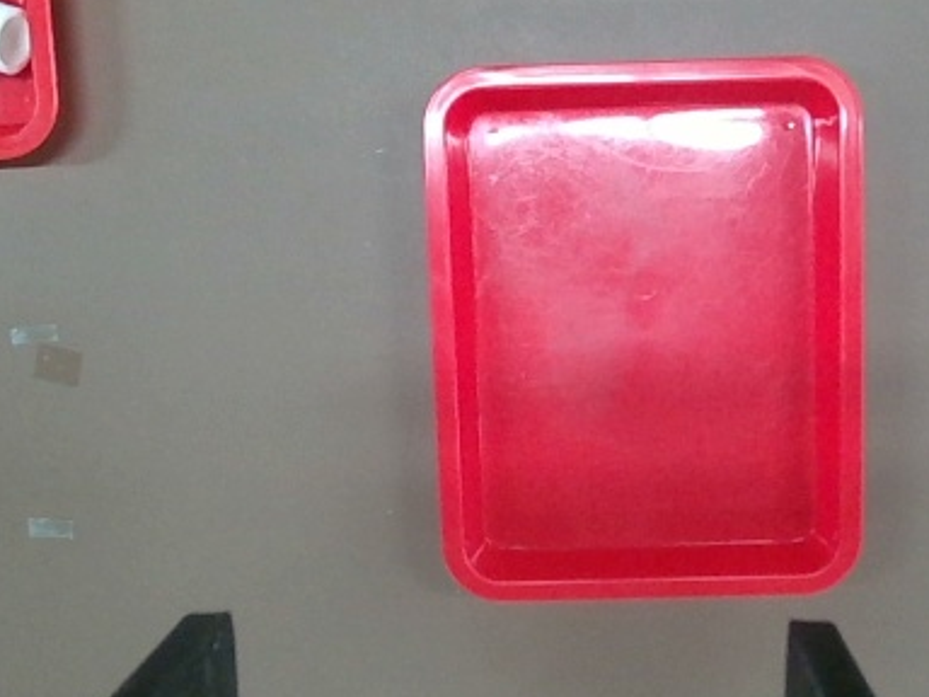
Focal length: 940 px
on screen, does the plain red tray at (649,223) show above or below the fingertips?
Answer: above
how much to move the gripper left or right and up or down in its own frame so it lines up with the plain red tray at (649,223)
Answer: 5.8 centimetres to the right; 5.7 centimetres up
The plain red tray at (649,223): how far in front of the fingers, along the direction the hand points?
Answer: 44.0 centimetres
